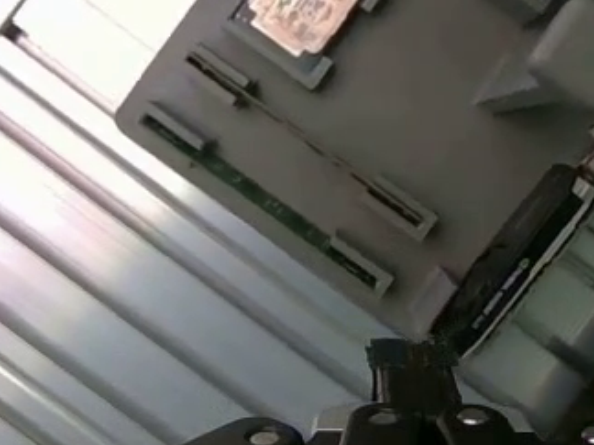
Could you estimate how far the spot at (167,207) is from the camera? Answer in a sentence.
From the lens, the spot at (167,207) is about 0.379m away.

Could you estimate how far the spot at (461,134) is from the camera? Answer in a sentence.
From the lens, the spot at (461,134) is about 0.353m away.

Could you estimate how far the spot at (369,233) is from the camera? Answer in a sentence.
From the lens, the spot at (369,233) is about 0.361m away.

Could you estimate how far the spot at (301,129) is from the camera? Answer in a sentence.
From the lens, the spot at (301,129) is about 0.359m away.

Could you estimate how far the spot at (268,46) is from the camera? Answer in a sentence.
From the lens, the spot at (268,46) is about 0.346m away.

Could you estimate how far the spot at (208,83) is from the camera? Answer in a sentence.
From the lens, the spot at (208,83) is about 0.340m away.

